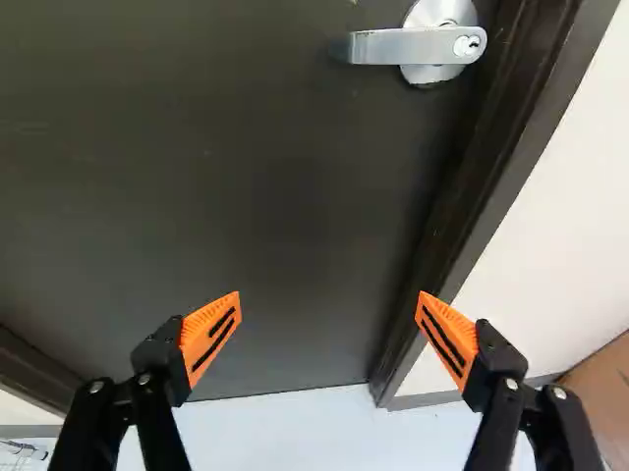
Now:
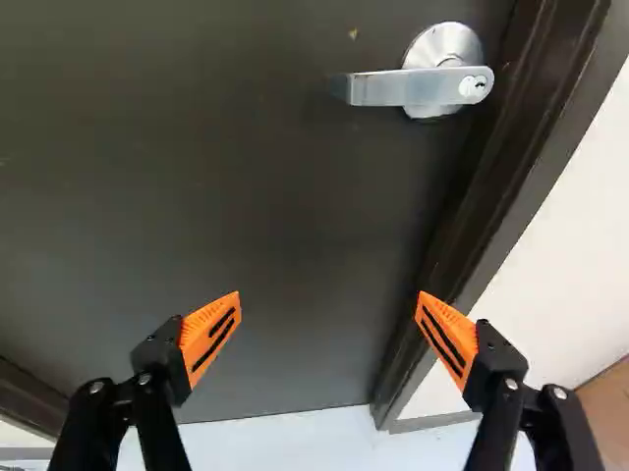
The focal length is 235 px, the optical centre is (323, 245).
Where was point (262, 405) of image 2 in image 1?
[264, 384]
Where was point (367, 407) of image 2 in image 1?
[365, 386]
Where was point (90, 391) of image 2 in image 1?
on the gripper
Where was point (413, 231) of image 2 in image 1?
[411, 202]
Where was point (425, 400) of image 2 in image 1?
[421, 377]
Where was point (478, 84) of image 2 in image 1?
[471, 45]
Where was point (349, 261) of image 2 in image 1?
[349, 233]
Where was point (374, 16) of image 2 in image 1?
out of view
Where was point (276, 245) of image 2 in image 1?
[278, 216]
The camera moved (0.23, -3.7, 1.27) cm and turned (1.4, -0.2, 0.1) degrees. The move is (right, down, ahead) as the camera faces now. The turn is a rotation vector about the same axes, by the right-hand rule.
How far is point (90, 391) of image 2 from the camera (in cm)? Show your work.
Match in image 1: it moves with the camera, so can't triangulate
Estimated depth ≈ 9.7 cm
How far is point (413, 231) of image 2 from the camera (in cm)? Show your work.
Match in image 1: (411, 202)
Lens distortion: small
With the camera's turn undone = (411, 202) rotated by (-1.4, 0.2, -0.1) degrees = (411, 208)
Disparity in y = 208 - 231 = -23 px
Pixels from centre = 208 - 245 = -37 px
Depth = (focal length * move down - pixels from centre * move ahead) / disparity = (235 * (-3.7) - (-37) * 1.27) / (-23) = (-869.5 - (-46.99)) / (-23) = -822.51 / (-23) = 35.8 cm
